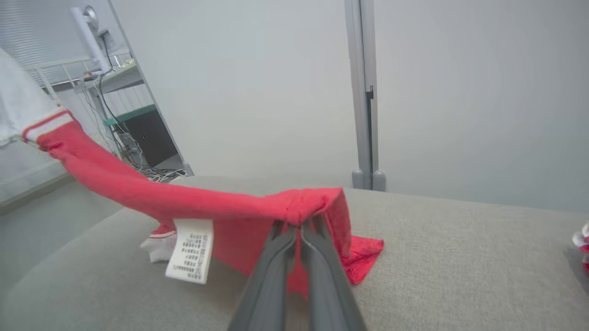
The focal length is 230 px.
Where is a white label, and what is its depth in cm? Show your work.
Pixel: (189, 263)
Edge pixels: (185, 280), (195, 219)
Span in pixels = sqrt((195 - 185)^2 + (280 - 219)^2) = 62 px
Actual span: about 3.1 cm
Distance = focal length * actual span / span in pixels = 230 * 3.1 / 62 = 11.5 cm
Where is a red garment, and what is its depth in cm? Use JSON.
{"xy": [215, 203], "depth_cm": 10.7}
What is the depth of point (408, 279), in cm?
24.9
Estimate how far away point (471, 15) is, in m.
0.449
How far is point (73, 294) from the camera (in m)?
0.339
